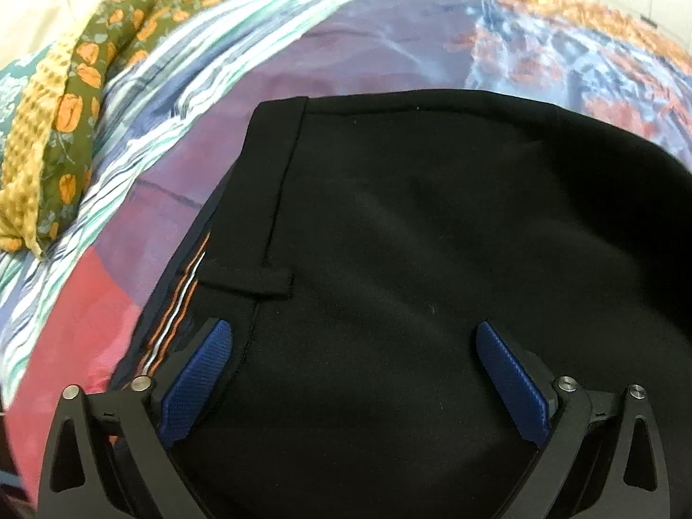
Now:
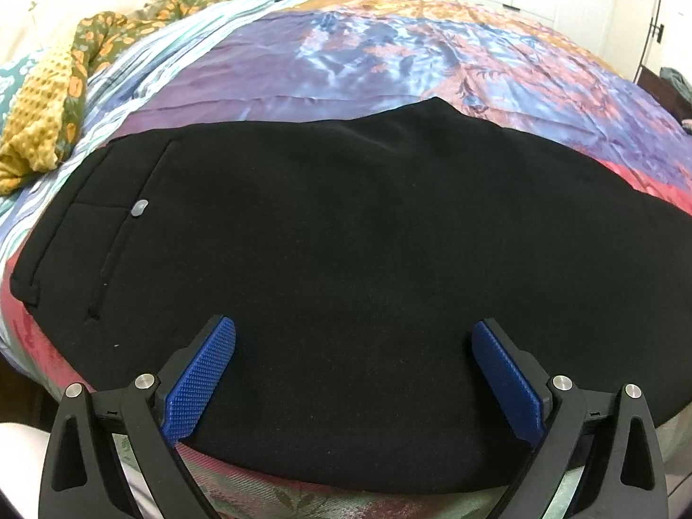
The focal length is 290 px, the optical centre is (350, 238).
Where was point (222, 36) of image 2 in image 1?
[322, 14]
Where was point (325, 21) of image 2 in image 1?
[486, 13]
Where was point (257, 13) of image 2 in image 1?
out of view
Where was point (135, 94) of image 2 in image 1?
[174, 108]
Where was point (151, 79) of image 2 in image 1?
[199, 83]
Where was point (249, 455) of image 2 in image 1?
on the gripper
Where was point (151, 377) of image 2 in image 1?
on the gripper
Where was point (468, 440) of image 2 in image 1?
on the gripper
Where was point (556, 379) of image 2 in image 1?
on the gripper
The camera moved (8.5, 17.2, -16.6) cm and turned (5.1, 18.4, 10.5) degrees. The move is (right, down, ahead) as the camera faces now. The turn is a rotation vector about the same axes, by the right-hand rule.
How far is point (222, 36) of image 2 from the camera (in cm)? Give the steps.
Match in image 1: (322, 14)
Lens distortion: too large to triangulate
Depth ≈ 47.2 cm
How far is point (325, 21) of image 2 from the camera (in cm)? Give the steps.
Match in image 1: (486, 13)
Lens distortion: too large to triangulate
Depth ≈ 51.4 cm
